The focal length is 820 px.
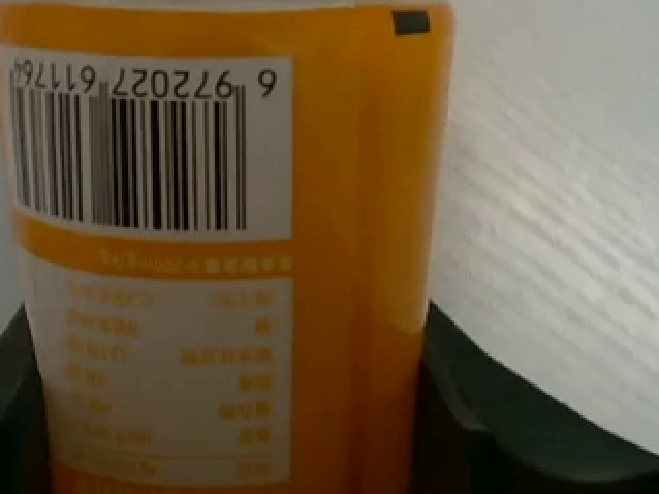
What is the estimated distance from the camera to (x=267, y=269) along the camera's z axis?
0.306ft

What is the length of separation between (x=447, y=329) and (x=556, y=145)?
0.175 ft

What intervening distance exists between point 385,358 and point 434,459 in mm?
19

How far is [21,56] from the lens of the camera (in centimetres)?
8.9

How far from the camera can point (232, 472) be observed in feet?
0.331

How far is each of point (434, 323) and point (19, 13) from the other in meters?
0.081

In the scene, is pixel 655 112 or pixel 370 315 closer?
pixel 370 315

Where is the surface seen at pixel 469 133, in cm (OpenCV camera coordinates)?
(2.7, -2.2, 16.1)

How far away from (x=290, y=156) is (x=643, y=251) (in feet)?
0.325

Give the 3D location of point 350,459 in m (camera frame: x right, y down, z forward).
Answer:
(0.002, 0.027, 0.107)

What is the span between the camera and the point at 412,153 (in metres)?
0.099

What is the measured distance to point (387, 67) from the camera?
9.1 cm

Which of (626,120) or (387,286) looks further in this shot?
(626,120)

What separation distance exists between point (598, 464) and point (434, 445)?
1.69 inches

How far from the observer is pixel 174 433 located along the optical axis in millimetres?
99

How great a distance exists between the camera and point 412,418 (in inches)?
4.68

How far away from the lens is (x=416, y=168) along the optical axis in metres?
0.101

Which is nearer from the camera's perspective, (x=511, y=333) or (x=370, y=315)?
(x=370, y=315)

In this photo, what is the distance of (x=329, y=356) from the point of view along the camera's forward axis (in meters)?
0.100

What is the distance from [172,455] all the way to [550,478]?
0.044 m

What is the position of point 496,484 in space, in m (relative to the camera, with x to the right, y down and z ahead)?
(0.019, 0.027, 0.097)
